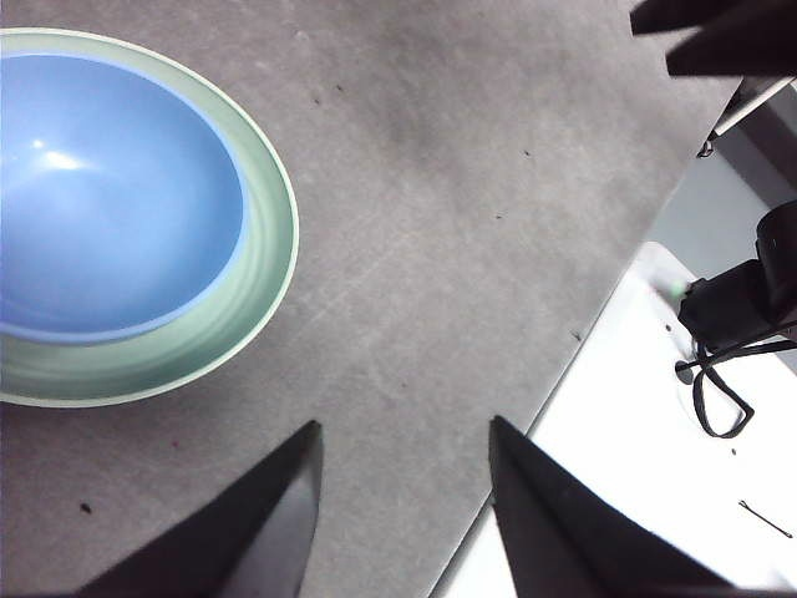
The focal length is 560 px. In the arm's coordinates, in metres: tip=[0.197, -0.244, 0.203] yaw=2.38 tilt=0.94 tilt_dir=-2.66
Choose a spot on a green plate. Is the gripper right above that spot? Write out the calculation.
Green plate: at (255, 293)
Going straight down, the gripper lands at: (256, 538)
Error right in the image ≈ -0.021 m
Error up in the image ≈ 0.108 m
Image right, in the arm's axes = (cos(yaw), sin(yaw)) = (cos(2.38), sin(2.38)) = (-0.724, 0.690)
Image up, in the arm's axes = (-sin(yaw), cos(yaw)) = (-0.690, -0.724)
Move = error right × image right + error up × image up = -0.021 × (-0.724, 0.690) + 0.108 × (-0.690, -0.724) = (-0.059, -0.093) m
New position = tip + move = (0.197, -0.244) + (-0.059, -0.093) = (0.138, -0.337) m
Distance to move = √((-0.059)² + (-0.093)²) = 0.110 m
Lined up (within 0.02 m)? 0.110 ≥ 0.02, so no
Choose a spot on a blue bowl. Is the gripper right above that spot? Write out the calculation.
Blue bowl: at (106, 192)
Going straight down, the gripper lands at: (256, 538)
Error right in the image ≈ -0.100 m
Error up in the image ≈ 0.157 m
Image right, in the arm's axes = (cos(yaw), sin(yaw)) = (cos(2.38), sin(2.38)) = (-0.724, 0.690)
Image up, in the arm's axes = (-sin(yaw), cos(yaw)) = (-0.690, -0.724)
Move = error right × image right + error up × image up = -0.100 × (-0.724, 0.690) + 0.157 × (-0.690, -0.724) = (-0.036, -0.183) m
New position = tip + move = (0.197, -0.244) + (-0.036, -0.183) = (0.161, -0.427) m
Distance to move = √((-0.036)² + (-0.183)²) = 0.187 m
Lined up (within 0.02 m)? 0.187 ≥ 0.02, so no
